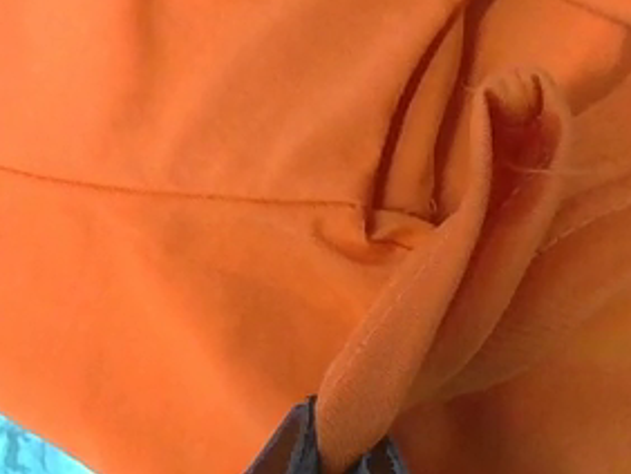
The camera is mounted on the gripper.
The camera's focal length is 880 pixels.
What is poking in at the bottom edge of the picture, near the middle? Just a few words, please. Dark gripper fingertips
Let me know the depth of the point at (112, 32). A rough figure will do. about 8 inches
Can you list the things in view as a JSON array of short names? ["orange fabric", "dark gripper fingertips", "light blue surface"]
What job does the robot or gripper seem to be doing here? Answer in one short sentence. It seems to be gripping and handling a piece of cloth, perhaps to fold or straighten it.
